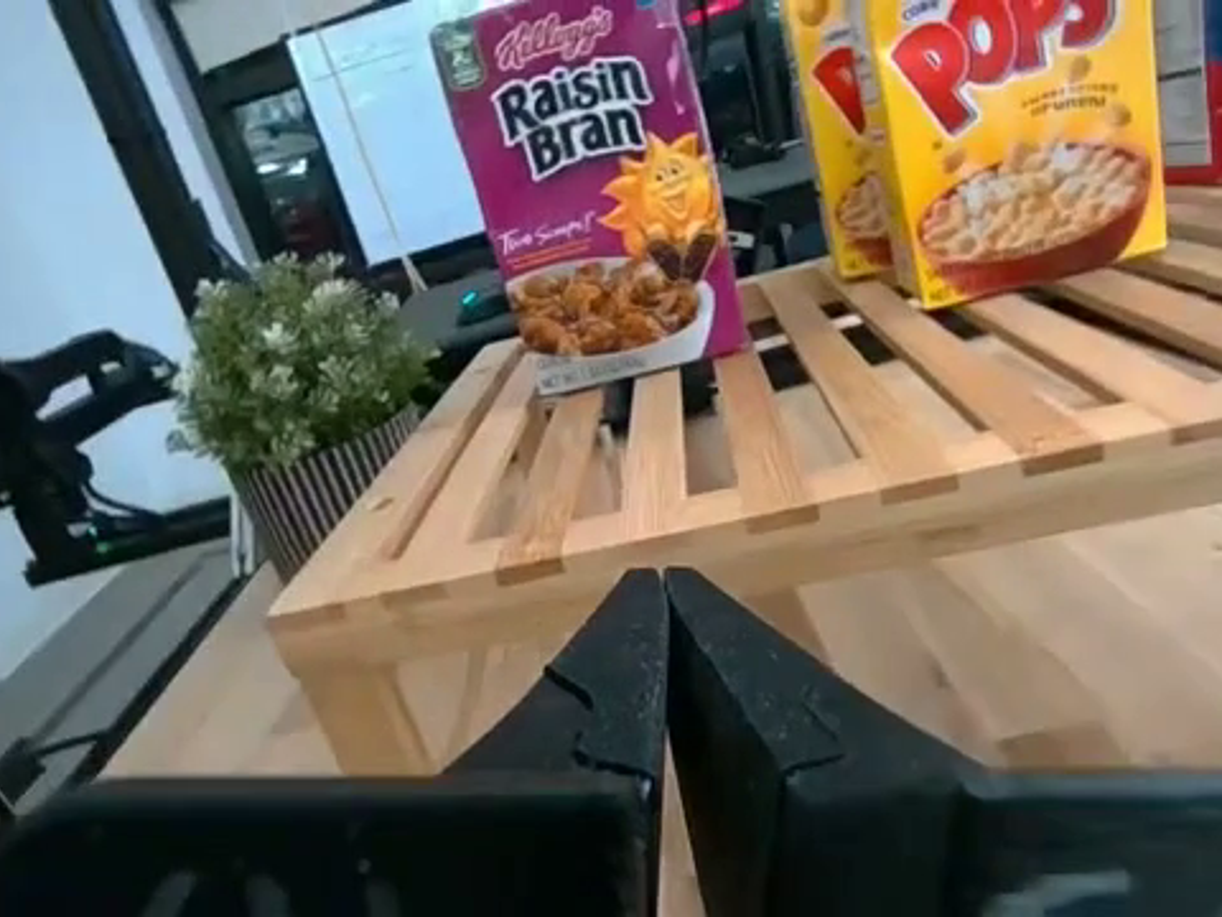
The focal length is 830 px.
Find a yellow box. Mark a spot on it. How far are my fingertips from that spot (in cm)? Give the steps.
Where the fingertips would meet: pixel (666, 601), depth ~ 10.9 cm
Yellow box: pixel (1009, 85), depth ~ 23.3 cm
Ahead = object depth - fingertip depth = 23.3 - 10.9 = 12.4 cm
Right of the fingertips ~ 11.0 cm
Down from the fingertips ~ -12.5 cm
Total distance = sqrt(ahead**2 + right**2 + down**2) = sqrt(12.4**2 + 11.0**2 + (-12.5)**2) = 20.8 cm
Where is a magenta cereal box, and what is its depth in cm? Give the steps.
Position in the image: (566, 75)
Opposite edges: (486, 213), (709, 153)
Span in pixels = sqrt((709 - 486)**2 + (213 - 153)**2) = 231 px
Actual span ~ 7.1 cm
Distance = focal length * actual span / span in pixels = 830 * 7.1 / 231 = 25.5 cm
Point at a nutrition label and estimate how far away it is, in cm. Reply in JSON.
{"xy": [1182, 80], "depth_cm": 28.8}
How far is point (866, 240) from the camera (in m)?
0.31
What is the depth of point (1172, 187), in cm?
30.4
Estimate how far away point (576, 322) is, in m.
0.27
